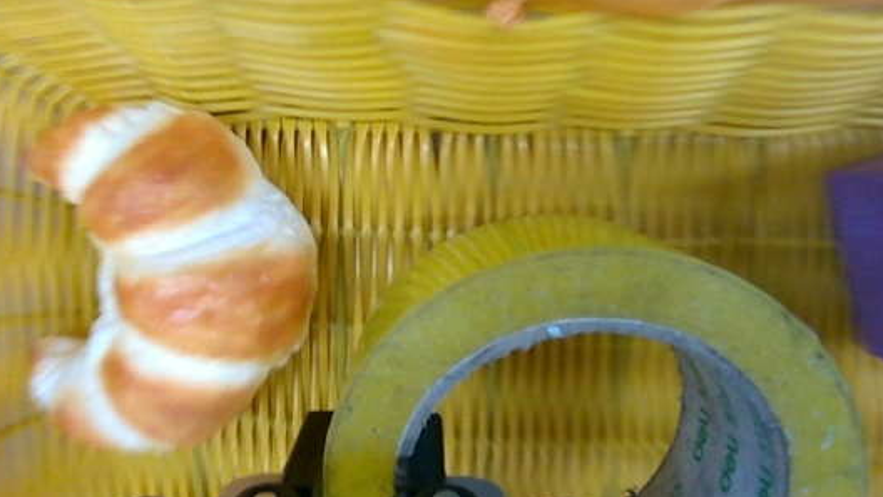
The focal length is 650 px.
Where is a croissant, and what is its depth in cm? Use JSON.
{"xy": [179, 266], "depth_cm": 16.2}
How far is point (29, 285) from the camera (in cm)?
19.3
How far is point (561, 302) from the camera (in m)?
0.12
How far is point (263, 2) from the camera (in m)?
0.15
